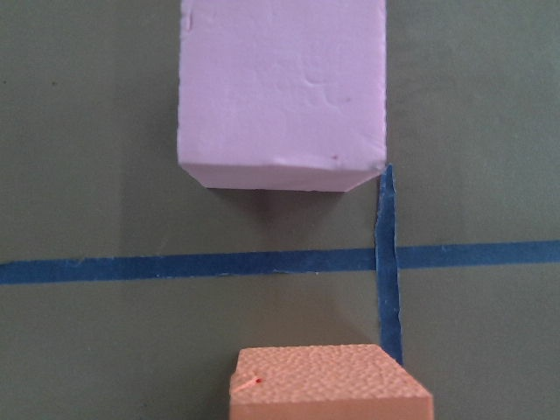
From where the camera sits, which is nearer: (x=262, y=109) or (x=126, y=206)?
(x=262, y=109)

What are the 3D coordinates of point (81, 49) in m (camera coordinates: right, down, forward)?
(-0.087, -0.071, 0.177)

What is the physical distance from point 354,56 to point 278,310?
10.6cm

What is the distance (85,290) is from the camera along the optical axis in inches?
6.73

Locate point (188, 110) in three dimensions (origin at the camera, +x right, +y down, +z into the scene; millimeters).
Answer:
(-27, -30, 120)

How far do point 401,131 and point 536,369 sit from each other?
0.121 meters

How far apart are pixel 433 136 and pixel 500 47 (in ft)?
0.176

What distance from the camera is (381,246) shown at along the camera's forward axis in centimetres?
17.9

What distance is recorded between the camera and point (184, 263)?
0.571 feet

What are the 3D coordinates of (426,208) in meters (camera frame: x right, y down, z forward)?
(0.065, -0.002, 0.181)

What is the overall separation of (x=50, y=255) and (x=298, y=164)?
4.68 inches

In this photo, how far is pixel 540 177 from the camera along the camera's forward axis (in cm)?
18.5

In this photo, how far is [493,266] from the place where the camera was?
181mm

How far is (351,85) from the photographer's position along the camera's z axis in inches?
4.83

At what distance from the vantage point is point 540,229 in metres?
0.183

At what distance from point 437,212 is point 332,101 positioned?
8.7 centimetres

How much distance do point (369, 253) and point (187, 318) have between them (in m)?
0.083

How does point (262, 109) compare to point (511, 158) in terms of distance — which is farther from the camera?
point (511, 158)

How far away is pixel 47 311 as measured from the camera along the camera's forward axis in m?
0.170

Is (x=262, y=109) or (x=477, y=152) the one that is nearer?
(x=262, y=109)

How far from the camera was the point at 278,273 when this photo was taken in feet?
0.577
